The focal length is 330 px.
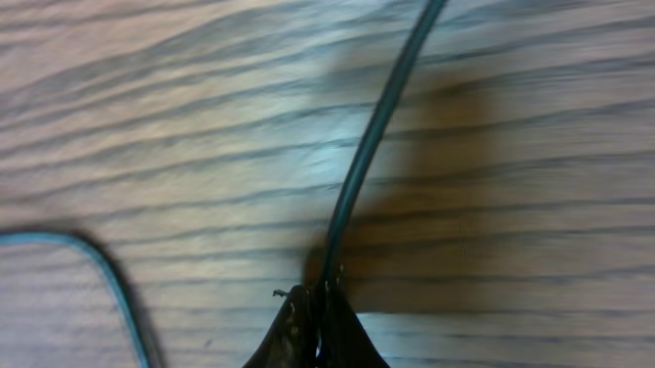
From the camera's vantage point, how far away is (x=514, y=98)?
0.251 feet

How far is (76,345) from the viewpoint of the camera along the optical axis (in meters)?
0.124

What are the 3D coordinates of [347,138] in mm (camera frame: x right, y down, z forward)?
(6, -11, 86)

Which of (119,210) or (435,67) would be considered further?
(119,210)

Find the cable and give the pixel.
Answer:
[370,140]

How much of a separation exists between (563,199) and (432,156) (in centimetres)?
3.3

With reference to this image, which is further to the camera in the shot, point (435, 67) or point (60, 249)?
point (60, 249)

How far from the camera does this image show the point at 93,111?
99 mm

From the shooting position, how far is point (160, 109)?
0.095 meters

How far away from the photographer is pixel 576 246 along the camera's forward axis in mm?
81

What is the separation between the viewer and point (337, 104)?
0.085 meters

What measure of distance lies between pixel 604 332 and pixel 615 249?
2.3 centimetres

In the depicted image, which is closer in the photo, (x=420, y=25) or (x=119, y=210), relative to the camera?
(x=420, y=25)

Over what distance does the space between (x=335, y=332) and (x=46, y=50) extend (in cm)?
11.4

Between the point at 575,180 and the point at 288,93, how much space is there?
0.240 feet

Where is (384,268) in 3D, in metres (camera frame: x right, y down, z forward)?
(0.017, 0.024, 0.092)

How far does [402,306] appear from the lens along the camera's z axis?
0.094 m

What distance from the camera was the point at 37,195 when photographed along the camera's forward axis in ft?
0.365
